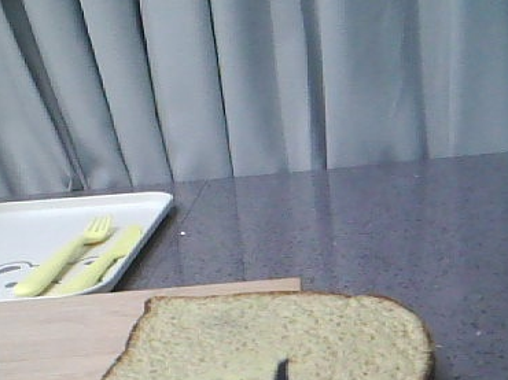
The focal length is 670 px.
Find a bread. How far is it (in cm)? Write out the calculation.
Position in the image: (359, 350)
Edge pixels: (102, 378), (432, 362)
Size in pixels = sqrt((432 - 102)^2 + (378 - 362)^2) = 330 px
True size ≈ 14.0 cm
Depth = focal length * true size / size in pixels = 670 * 14.0 / 330 = 28.4 cm
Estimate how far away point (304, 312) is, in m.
0.33
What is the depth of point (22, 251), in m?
0.58
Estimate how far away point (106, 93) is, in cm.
76.5
